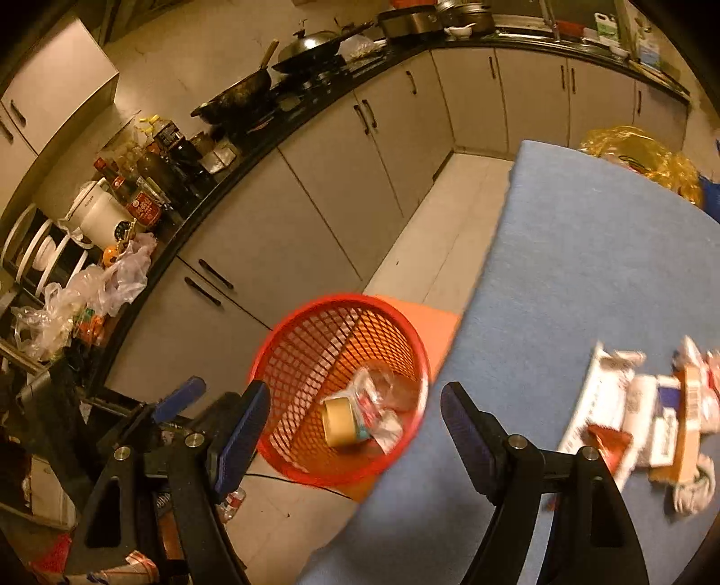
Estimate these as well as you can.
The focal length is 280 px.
Could you work out the distance between pixel (254, 251) and pixel (146, 466)?
A) 48.8 cm
B) 107.7 cm
C) 72.5 cm
D) 32.8 cm
Answer:
C
Say how far pixel (537, 131) is from pixel (283, 193).
A) 70.0 cm
B) 138.5 cm
Answer:
B
What's the depth to pixel (390, 537)?
A) 17.6 cm
B) 5.0 cm
C) 9.4 cm
D) 32.8 cm
Answer:
A
Find the depth of pixel (535, 251).
A) 25.4 cm
B) 43.0 cm
Answer:
A
Which is further off, pixel (154, 122) or pixel (146, 466)?
A) pixel (146, 466)
B) pixel (154, 122)
Answer:
B
